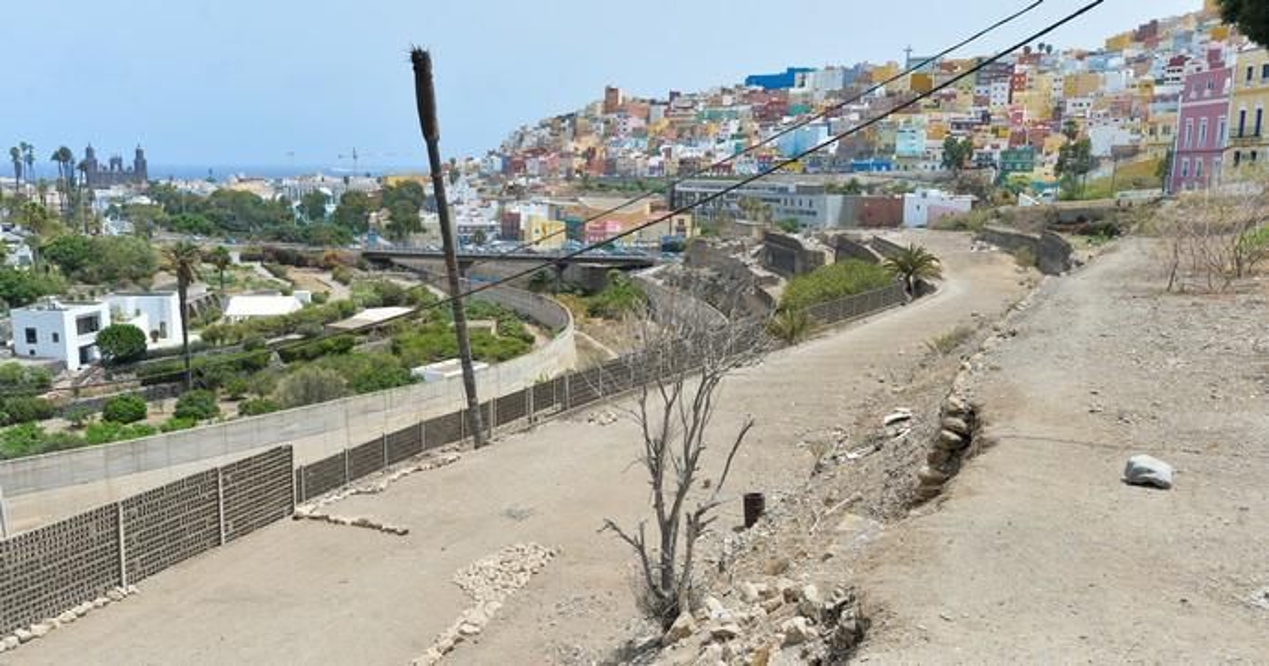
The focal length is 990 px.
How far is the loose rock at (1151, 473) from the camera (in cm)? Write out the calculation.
Edge pixels: (1123, 468), (1174, 475)
Physical span ≈ 38.0 cm
Span in pixels = √((1174 - 1123)² + (475 - 468)²) = 51 px
Depth = focal length × physical span / span in pixels = 990 × 38.0 / 51 = 737.6 cm
